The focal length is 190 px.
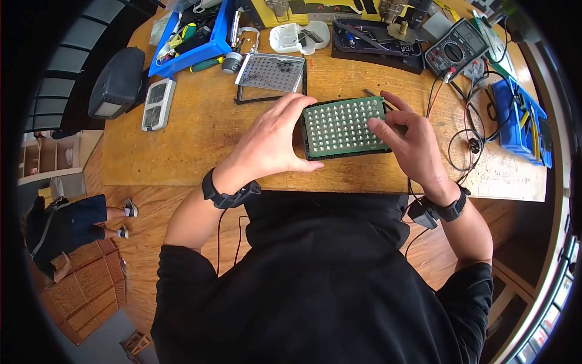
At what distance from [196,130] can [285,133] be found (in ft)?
0.84

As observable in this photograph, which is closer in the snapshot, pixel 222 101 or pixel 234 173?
pixel 234 173

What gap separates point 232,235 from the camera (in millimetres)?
1294

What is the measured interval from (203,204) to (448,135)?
487 mm

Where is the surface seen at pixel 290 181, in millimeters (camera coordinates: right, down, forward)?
(-22, -24, 347)

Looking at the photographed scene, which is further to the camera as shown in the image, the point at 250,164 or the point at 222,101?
the point at 222,101

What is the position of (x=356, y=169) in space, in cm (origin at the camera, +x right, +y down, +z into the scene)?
(9.8, -4.6, 32.8)

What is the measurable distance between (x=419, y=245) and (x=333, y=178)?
46.46 inches

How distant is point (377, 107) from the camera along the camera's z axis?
237mm

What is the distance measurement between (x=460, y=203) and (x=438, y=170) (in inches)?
2.64

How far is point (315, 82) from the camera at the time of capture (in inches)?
12.11

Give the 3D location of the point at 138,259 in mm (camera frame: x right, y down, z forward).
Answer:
(-2539, 1000, 1878)

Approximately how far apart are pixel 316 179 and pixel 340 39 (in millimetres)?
281

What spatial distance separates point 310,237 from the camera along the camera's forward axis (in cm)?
35.5

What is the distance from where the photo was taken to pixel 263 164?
249 mm

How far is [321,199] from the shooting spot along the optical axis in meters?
0.50

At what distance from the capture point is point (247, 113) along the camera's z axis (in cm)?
33.4

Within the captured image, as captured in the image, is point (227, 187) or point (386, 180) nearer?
point (227, 187)

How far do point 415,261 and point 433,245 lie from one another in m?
0.23

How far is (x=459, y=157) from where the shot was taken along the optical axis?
29.2cm

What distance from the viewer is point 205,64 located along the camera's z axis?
1.006ft
